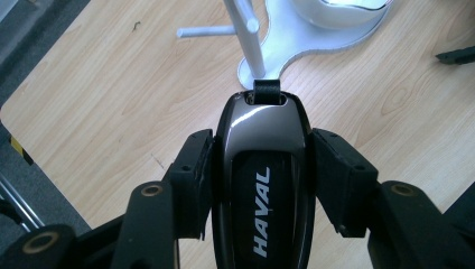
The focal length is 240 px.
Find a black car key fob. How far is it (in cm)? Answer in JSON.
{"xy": [262, 176], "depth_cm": 9.4}
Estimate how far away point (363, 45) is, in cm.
32.6
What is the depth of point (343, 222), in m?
0.076
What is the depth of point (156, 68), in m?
0.374
